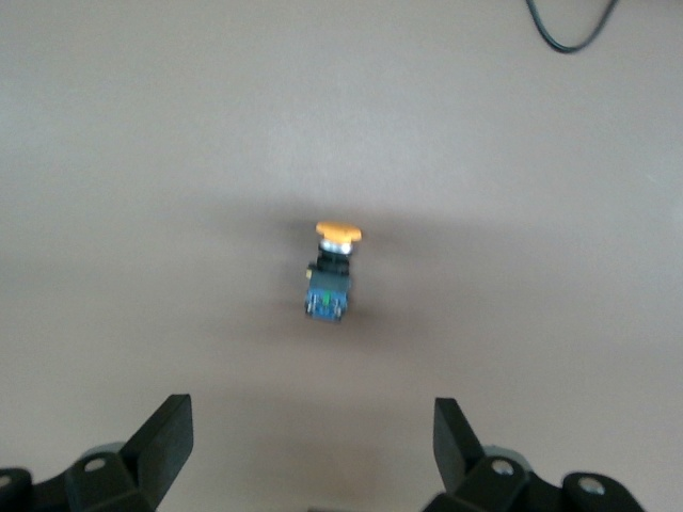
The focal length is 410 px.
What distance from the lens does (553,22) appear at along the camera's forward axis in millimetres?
335

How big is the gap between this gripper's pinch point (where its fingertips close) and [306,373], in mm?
238

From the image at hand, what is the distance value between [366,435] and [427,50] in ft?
1.17

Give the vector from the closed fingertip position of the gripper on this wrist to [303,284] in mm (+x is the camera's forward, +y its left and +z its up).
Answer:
(216, 26, 35)

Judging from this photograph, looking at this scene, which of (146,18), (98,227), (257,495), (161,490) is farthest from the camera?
(257,495)

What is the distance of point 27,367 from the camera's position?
40.0cm

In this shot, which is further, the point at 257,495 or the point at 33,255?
the point at 257,495

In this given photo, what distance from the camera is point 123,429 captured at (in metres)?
0.41

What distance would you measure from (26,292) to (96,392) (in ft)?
0.38

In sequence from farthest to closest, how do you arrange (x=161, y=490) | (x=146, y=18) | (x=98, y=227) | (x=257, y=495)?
(x=257, y=495), (x=98, y=227), (x=146, y=18), (x=161, y=490)

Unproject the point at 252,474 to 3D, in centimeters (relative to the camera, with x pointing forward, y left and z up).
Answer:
(41.5, 9.3, -21.9)

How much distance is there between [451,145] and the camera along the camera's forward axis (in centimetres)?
35.4

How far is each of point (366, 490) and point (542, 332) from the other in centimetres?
23.4

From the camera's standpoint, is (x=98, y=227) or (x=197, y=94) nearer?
(x=197, y=94)

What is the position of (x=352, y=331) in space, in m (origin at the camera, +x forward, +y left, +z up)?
(0.386, -0.008, -0.069)

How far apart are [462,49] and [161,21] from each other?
25.2cm

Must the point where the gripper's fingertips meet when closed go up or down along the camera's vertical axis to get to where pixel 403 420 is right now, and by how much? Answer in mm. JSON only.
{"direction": "down", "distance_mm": 99}

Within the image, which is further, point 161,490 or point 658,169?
point 658,169

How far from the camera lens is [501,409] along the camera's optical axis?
396mm

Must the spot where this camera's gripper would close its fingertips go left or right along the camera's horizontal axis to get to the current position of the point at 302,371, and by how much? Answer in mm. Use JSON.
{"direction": "left", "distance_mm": 29}

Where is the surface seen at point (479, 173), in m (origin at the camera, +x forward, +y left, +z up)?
(0.358, -0.117, 0.073)

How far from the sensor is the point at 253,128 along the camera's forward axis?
35.5 cm

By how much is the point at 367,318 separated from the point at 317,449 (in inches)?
5.71

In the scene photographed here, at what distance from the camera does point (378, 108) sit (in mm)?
350

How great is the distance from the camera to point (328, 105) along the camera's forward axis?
35.1 cm

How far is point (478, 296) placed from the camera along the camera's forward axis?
37.7cm

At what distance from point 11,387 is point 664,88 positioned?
65.8cm
